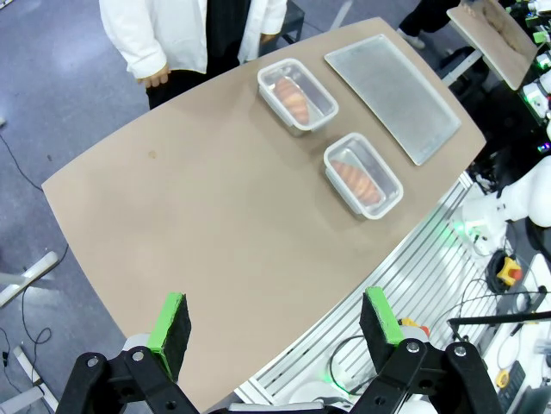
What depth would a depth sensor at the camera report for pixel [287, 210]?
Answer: 67.1 cm
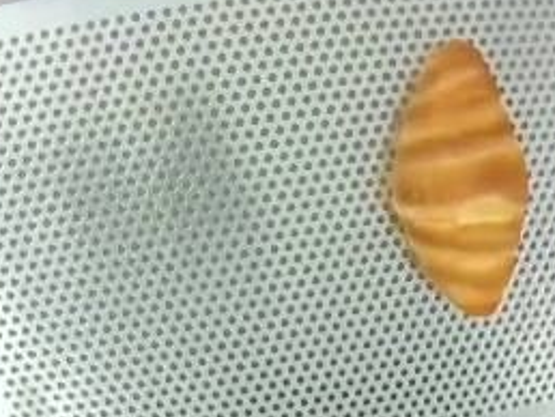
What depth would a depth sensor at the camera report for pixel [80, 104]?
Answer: 39.9 cm
